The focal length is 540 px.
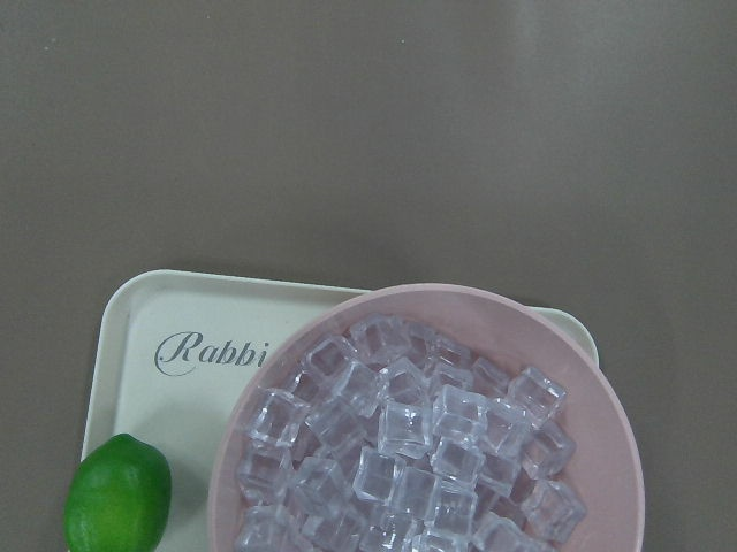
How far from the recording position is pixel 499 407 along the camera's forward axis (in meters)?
0.287

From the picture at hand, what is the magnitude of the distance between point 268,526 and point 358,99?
0.870ft

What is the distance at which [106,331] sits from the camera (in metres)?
0.316

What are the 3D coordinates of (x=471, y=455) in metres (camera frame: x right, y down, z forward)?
(0.053, 0.092, 0.279)

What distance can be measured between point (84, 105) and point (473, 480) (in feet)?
1.065

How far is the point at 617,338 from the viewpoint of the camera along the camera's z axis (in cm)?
36.6

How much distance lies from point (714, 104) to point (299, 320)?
13.47 inches

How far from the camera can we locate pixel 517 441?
0.287m

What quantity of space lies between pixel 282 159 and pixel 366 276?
3.72 inches

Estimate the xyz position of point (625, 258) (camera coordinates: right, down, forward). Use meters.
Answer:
(0.179, -0.015, 0.373)

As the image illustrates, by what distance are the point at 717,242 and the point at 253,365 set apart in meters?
0.335

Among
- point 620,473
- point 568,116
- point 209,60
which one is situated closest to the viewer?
point 620,473

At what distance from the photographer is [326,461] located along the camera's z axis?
0.274 metres

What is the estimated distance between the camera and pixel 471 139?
1.208 ft

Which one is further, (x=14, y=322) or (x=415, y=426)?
(x=14, y=322)

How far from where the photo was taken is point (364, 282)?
348 millimetres

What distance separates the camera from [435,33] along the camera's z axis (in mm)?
374

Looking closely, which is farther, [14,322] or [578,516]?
[14,322]

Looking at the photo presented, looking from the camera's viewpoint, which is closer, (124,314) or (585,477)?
(585,477)

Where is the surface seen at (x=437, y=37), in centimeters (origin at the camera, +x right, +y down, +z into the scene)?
(4.7, -16.9, 37.3)

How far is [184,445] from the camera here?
1.057 ft

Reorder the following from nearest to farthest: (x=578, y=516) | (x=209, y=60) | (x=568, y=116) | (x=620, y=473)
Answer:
1. (x=620, y=473)
2. (x=578, y=516)
3. (x=209, y=60)
4. (x=568, y=116)

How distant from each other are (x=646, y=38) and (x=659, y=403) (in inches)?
10.40
